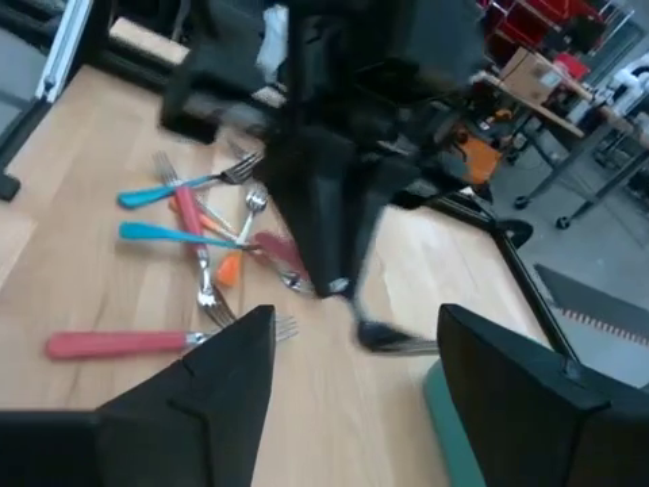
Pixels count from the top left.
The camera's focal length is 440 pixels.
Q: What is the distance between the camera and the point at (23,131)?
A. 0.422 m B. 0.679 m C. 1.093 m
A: A. 0.422 m
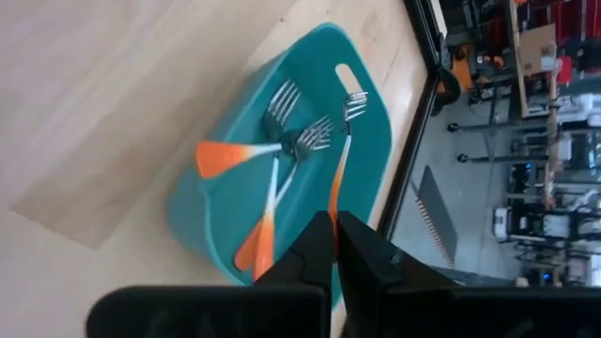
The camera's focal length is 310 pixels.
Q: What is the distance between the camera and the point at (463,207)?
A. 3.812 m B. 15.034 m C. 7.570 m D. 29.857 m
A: A. 3.812 m
